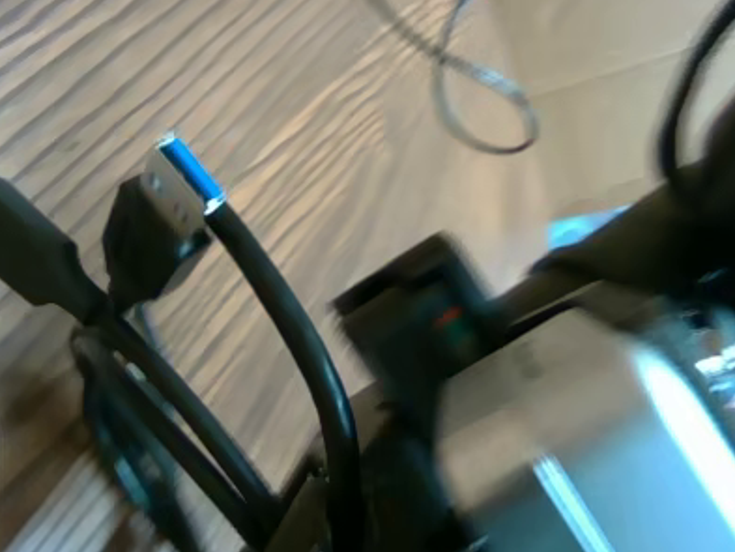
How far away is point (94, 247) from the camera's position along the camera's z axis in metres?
0.192

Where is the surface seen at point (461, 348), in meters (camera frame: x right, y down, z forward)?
(0.018, 0.014, 0.119)

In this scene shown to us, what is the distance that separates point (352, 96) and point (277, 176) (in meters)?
0.118

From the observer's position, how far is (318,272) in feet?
1.035

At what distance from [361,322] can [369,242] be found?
0.259 m

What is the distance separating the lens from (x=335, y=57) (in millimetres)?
375

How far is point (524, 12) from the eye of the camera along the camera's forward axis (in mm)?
890

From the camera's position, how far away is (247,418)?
245 mm

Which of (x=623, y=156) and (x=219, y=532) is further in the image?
(x=623, y=156)

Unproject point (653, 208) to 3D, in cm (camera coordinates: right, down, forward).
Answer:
(7.1, -1.7, 15.3)

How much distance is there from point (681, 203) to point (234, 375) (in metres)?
0.171

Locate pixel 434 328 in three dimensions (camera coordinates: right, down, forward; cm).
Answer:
(1.3, 1.0, 11.8)

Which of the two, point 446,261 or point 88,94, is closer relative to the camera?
point 446,261

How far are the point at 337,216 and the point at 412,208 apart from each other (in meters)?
0.119

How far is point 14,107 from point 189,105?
0.080 metres

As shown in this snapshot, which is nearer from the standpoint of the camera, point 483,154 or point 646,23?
point 483,154

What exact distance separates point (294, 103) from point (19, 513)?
0.766ft

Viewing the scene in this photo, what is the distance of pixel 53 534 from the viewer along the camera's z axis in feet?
0.533

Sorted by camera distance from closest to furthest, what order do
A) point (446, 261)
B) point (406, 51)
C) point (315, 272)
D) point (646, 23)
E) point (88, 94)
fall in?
point (446, 261)
point (88, 94)
point (315, 272)
point (406, 51)
point (646, 23)

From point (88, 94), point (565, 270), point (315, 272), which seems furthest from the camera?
point (315, 272)

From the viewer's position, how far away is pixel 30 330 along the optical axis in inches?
6.61

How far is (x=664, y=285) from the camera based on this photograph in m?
0.138

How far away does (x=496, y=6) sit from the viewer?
87.4cm
